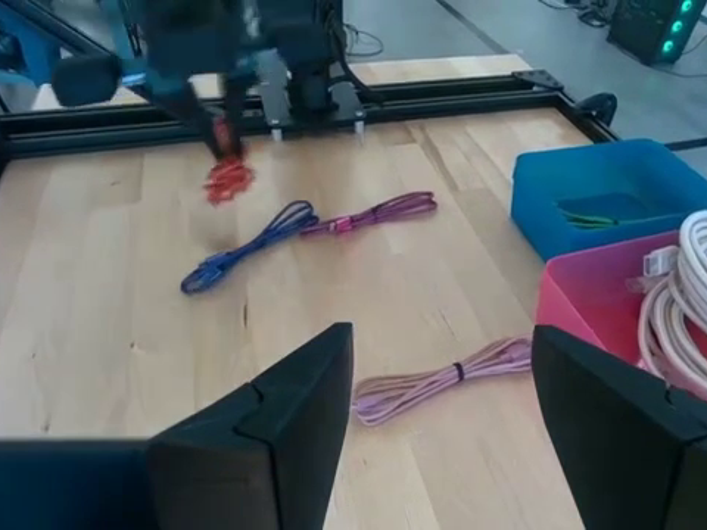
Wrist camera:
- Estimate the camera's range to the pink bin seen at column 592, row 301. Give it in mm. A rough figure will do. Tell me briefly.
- The depth at the pink bin is 430 mm.
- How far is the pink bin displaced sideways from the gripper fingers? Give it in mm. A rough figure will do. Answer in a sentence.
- The arm's lateral step to align the jaws with the pink bin is 159 mm to the right.
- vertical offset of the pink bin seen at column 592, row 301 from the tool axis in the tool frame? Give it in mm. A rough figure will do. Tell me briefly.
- Move 128 mm down.
